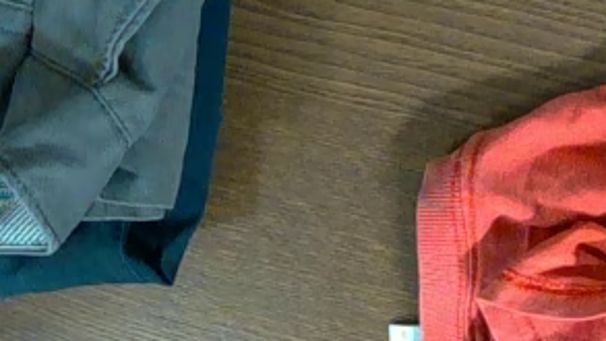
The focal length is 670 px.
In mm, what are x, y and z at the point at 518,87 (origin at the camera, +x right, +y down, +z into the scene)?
(85, -33, 261)

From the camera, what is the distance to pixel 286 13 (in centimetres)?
28.5

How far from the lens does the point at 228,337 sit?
301mm

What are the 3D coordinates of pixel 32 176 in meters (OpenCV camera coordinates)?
(-0.077, 0.003, 0.209)

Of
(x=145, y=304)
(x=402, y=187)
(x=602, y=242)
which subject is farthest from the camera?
(x=145, y=304)

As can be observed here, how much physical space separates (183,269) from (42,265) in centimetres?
5.9

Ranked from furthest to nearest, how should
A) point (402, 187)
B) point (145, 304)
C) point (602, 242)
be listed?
point (145, 304)
point (402, 187)
point (602, 242)

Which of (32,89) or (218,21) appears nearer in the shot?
(32,89)

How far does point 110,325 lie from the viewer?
1.039 feet

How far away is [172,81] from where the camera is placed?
234 mm

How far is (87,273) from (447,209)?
13.8 centimetres

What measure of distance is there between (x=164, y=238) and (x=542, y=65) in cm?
16.2

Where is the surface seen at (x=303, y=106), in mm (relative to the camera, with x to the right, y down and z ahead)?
(1, -26, 285)

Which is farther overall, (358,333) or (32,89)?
(358,333)

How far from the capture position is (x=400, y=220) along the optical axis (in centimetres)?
27.7

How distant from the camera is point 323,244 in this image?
0.286m

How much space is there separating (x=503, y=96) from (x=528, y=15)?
0.032 meters

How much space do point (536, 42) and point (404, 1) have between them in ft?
0.179

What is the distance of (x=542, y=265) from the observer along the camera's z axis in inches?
9.29

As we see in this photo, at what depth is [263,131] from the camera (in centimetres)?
29.1

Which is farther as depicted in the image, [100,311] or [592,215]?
[100,311]

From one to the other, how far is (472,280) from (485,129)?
0.060 metres

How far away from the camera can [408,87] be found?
0.273m
